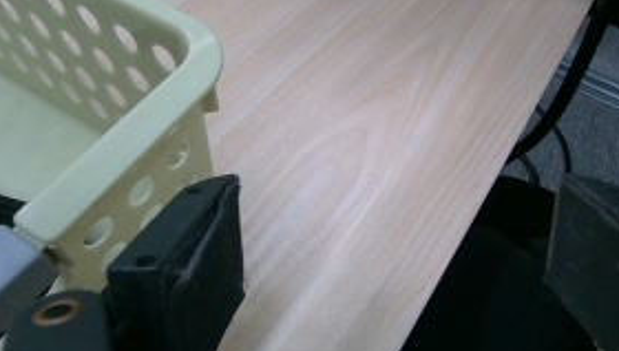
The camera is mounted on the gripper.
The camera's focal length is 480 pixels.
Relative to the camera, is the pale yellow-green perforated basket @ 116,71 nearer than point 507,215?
Yes.

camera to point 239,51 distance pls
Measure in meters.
0.248

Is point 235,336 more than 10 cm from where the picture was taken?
Yes.

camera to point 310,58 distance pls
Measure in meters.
0.247

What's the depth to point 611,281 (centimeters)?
7.5

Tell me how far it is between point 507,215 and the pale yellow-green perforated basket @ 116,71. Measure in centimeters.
33.9

